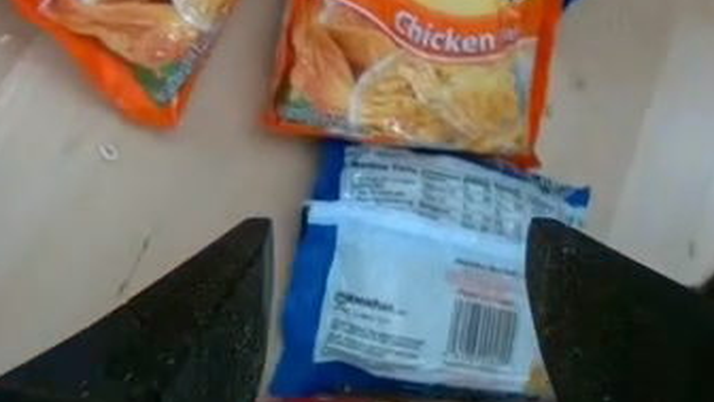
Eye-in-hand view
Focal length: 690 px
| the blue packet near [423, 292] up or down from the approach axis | down |
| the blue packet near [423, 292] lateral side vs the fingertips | right |
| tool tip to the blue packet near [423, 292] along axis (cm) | 15 |
